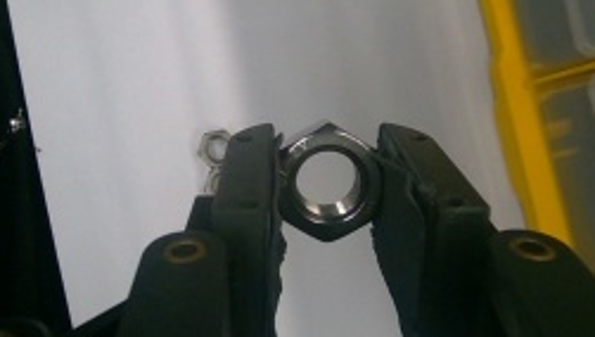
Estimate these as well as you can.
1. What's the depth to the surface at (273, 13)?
From the lens, the surface at (273, 13) is about 301 millimetres away.
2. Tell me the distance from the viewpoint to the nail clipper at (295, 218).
I can't spot any nail clipper.
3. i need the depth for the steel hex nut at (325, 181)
The distance from the camera to the steel hex nut at (325, 181) is 304 millimetres.
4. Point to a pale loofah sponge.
I don't see any pale loofah sponge in this image.
